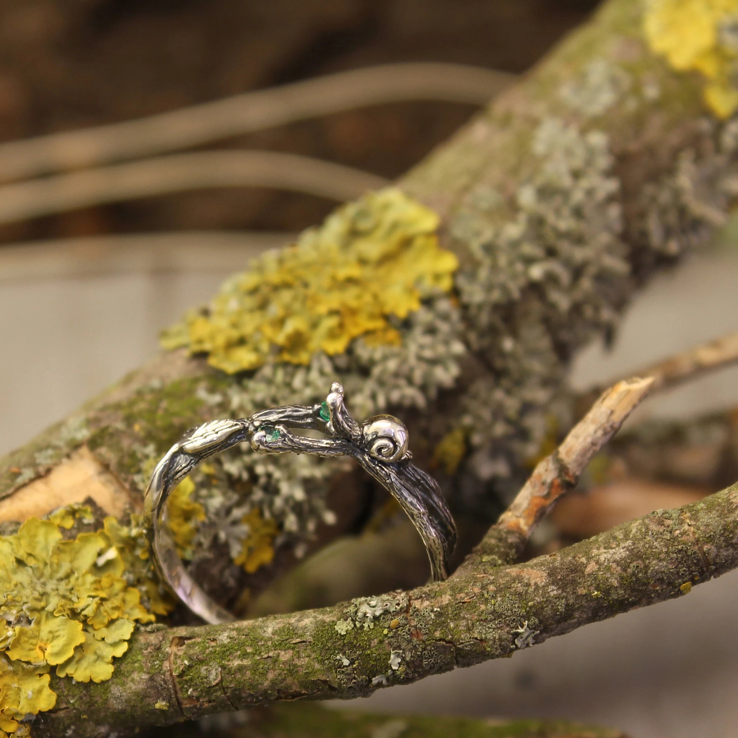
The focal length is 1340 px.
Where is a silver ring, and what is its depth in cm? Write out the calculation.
Location: (275, 437)
Edge pixels: (144, 499), (433, 478)
Size in the image = √((433 − 144)² + (499 − 478)²) = 290 px
Physical size ≈ 1.9 cm
Distance from the camera = focal length × physical size / size in the image = 1340 × 1.9 / 290 = 8.8 cm
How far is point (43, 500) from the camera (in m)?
0.09
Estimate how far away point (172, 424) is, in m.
0.10
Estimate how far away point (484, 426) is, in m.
0.11
